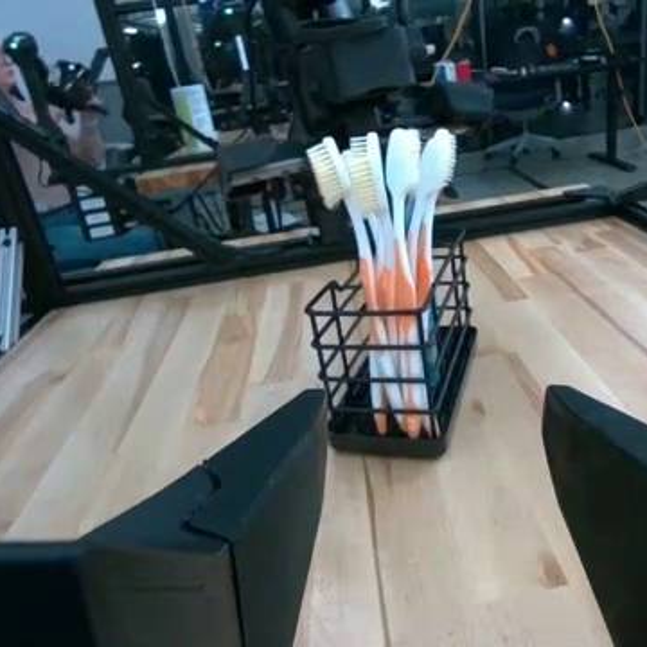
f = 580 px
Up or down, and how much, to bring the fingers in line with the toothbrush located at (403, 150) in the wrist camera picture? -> A correction of 3.1cm up.
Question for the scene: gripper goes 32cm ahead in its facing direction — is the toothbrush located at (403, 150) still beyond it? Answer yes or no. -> no
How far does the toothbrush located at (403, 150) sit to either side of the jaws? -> Close to 0.4cm to the left.
